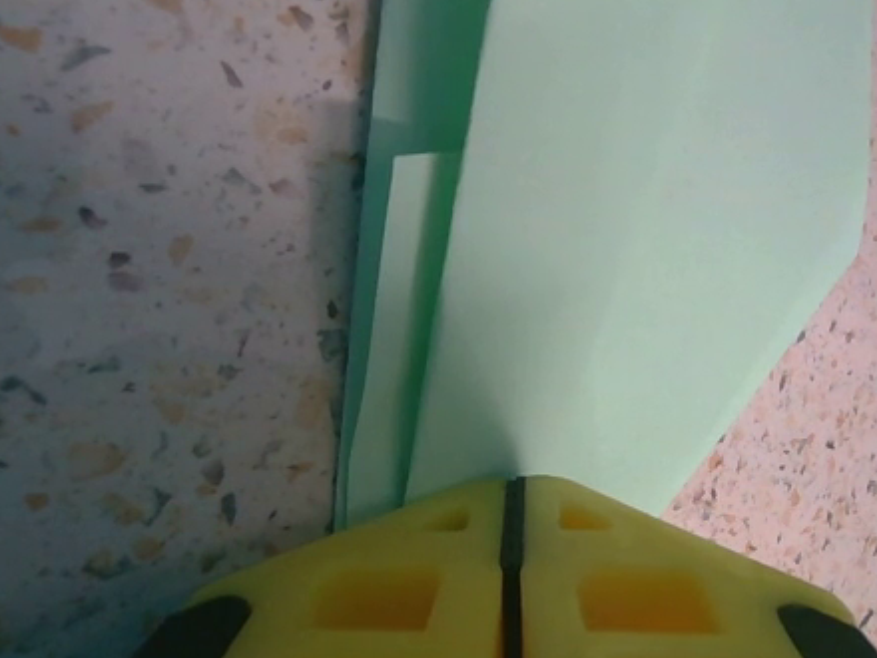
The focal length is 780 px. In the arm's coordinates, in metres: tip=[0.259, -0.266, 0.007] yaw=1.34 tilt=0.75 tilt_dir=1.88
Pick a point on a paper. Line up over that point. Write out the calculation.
Paper: at (660, 114)
Going straight down, the gripper lands at: (498, 510)
Error right in the image ≈ 0.021 m
Error up in the image ≈ 0.048 m
Image right, in the arm's axes = (cos(yaw), sin(yaw)) = (cos(1.34), sin(1.34)) = (0.229, 0.973)
Image up, in the arm's axes = (-sin(yaw), cos(yaw)) = (-0.973, 0.229)
Move = error right × image right + error up × image up = 0.021 × (0.229, 0.973) + 0.048 × (-0.973, 0.229) = (-0.042, 0.031) m
Target = tip + move = (0.259, -0.266) + (-0.042, 0.031) = (0.217, -0.235) m
Length of the move = √((-0.042)² + 0.031²) = 0.052 m
Lined up before the move (within 0.02 m)? 0.052 ≥ 0.02, so no
